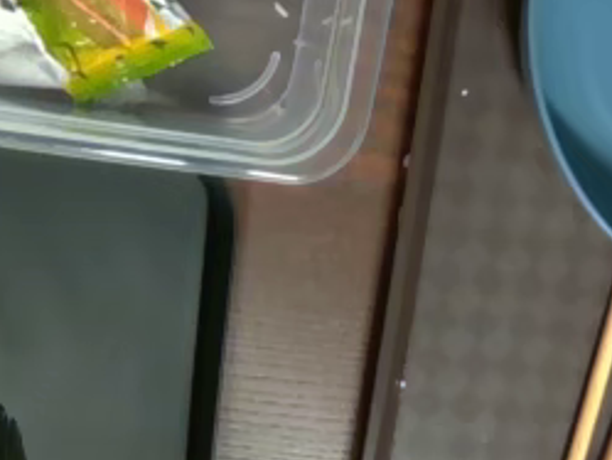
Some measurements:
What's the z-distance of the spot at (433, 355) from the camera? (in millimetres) Around 328 millimetres.
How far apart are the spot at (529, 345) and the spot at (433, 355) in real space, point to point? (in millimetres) Around 41 millimetres.
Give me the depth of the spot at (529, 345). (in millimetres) Around 331 millimetres.
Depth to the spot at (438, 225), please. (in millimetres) Around 318 millimetres.
